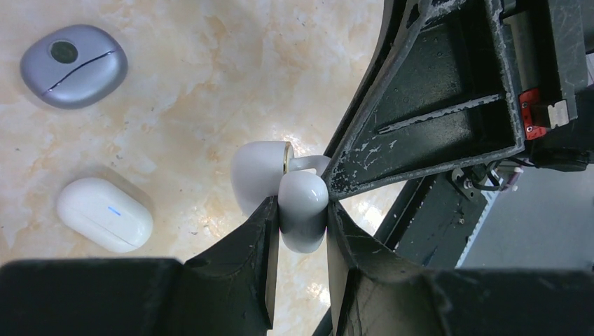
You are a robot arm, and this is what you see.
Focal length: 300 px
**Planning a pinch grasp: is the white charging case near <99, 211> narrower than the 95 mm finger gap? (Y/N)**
Y

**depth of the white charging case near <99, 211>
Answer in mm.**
about 215 mm

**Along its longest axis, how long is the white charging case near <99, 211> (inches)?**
about 2.6 in

